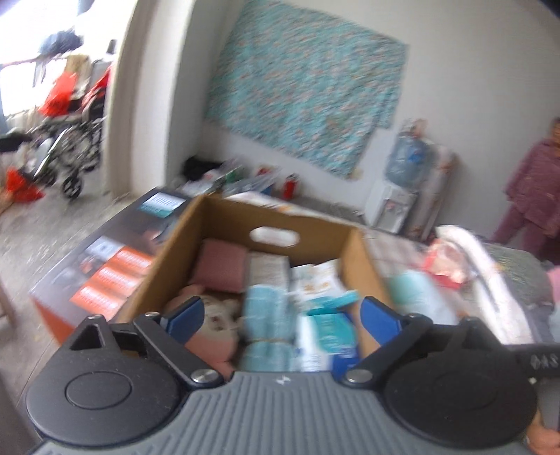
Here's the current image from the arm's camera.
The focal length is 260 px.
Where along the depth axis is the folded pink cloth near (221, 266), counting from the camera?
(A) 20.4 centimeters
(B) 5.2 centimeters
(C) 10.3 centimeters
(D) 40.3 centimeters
(D) 40.3 centimeters
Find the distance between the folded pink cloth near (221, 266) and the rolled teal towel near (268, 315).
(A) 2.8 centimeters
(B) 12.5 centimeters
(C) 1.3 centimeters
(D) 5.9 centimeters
(B) 12.5 centimeters
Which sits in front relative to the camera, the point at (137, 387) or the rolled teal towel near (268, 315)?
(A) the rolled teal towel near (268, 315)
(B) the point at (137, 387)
(B) the point at (137, 387)
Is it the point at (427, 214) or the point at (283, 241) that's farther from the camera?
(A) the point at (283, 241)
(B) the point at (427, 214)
(B) the point at (427, 214)
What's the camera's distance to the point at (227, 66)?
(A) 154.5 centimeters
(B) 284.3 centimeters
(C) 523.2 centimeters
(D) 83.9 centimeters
(A) 154.5 centimeters
